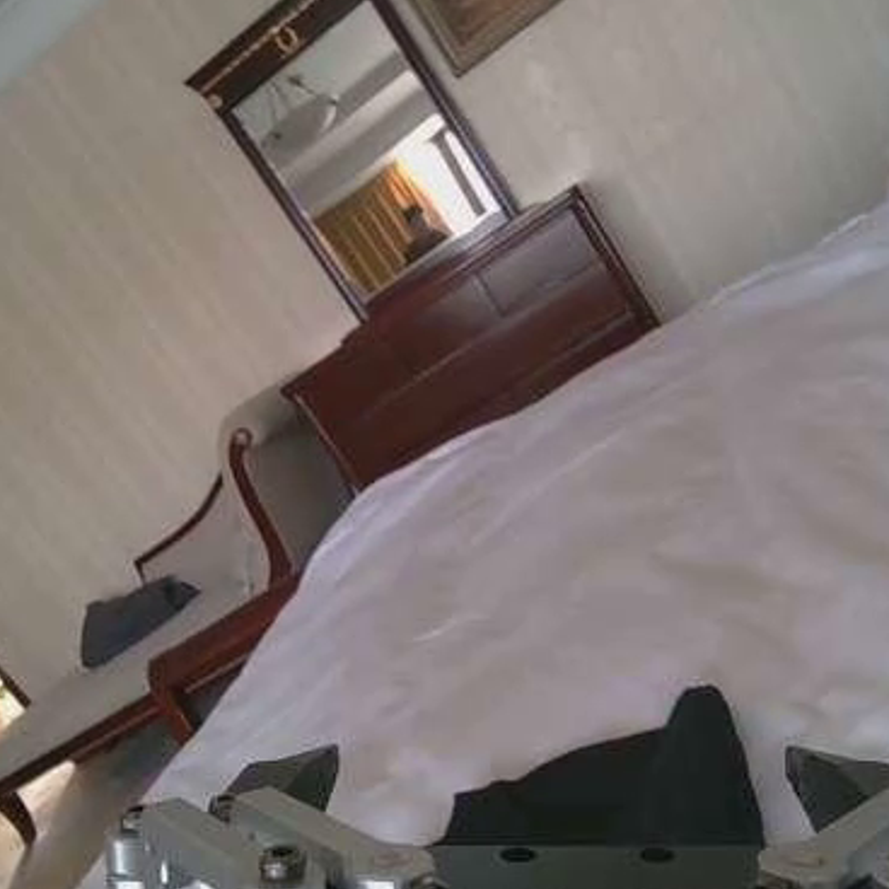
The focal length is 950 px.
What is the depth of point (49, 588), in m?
4.013
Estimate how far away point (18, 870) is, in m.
3.369
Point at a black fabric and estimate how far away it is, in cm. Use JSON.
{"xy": [119, 624], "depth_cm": 364.0}
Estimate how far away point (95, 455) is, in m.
3.772
